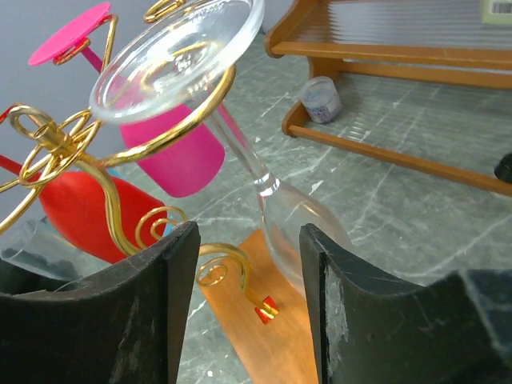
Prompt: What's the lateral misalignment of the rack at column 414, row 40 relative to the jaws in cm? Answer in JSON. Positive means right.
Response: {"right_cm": 18.1}

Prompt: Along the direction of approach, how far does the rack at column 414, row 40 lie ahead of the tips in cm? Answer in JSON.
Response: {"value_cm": 28.6}

